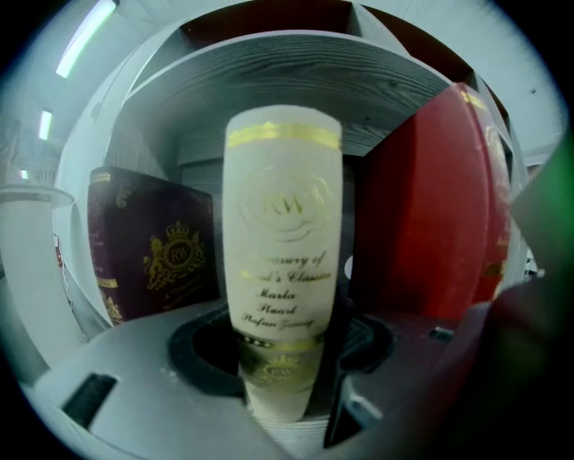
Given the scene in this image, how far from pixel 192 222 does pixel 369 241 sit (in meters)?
0.223

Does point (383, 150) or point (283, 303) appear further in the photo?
point (383, 150)

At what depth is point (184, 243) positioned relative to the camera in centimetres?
13.8

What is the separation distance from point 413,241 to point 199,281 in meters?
0.241

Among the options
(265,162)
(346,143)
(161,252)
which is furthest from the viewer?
(346,143)

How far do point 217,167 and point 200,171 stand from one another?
3.2 centimetres

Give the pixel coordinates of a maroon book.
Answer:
[152, 255]

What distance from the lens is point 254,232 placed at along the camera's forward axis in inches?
1.79

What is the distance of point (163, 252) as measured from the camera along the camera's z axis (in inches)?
4.21

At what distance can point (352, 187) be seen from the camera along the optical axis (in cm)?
18.8

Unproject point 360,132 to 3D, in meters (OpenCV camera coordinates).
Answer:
(0.102, -0.138, 0.153)

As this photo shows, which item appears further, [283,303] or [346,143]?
[346,143]

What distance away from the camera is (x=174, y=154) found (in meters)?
0.165

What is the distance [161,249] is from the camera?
0.344ft

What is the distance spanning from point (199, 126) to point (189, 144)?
3.5 centimetres

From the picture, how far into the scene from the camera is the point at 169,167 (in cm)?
16.2

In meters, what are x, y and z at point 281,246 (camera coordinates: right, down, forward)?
(-0.002, 0.006, 0.046)

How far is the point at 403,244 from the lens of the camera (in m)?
0.094
